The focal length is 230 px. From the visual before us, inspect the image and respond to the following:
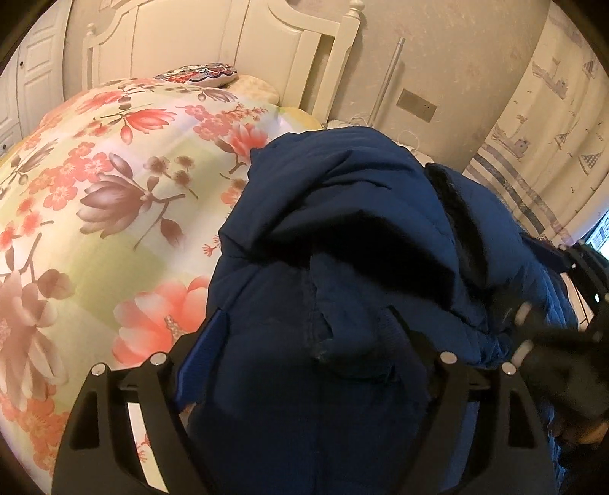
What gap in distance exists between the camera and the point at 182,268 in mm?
141

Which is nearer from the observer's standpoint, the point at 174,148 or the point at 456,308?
the point at 456,308

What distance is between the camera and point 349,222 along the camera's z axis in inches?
4.13

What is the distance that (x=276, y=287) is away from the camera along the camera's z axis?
12.7cm

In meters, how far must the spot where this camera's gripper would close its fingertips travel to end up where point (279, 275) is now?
0.025

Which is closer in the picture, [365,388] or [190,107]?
[365,388]

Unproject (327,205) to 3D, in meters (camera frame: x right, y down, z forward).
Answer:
(0.011, -0.021, 0.107)

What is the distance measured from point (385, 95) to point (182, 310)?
1.069 metres

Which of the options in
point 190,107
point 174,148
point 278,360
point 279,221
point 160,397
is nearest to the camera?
point 160,397

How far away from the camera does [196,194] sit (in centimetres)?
18.3

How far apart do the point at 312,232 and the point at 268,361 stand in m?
0.066

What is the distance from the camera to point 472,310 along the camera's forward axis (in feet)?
0.413

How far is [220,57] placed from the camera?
72.8 cm

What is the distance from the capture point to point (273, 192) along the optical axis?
4.83 inches

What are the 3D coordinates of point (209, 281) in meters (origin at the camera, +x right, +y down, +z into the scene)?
(-0.059, 0.020, 0.140)

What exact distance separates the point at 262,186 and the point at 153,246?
0.088 meters

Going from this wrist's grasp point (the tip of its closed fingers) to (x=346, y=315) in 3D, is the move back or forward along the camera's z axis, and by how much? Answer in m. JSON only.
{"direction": "back", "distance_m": 0.022}

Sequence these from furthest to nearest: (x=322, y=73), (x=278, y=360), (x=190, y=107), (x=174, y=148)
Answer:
(x=322, y=73) → (x=190, y=107) → (x=174, y=148) → (x=278, y=360)

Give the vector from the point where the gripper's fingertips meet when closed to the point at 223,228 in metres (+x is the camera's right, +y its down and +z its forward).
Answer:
(-0.050, -0.049, 0.013)

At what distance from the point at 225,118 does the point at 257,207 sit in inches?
7.66

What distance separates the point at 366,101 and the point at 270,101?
1.369ft

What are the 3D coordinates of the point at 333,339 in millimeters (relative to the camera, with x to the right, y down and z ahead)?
(14, 40, 102)

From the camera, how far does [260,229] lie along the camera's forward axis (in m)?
0.122

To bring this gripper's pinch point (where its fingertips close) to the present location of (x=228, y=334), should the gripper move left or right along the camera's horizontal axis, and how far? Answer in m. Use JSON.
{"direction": "left", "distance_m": 0.038}

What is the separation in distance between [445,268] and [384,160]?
6.5 centimetres

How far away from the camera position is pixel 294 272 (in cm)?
13.2

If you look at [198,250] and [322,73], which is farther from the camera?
[322,73]
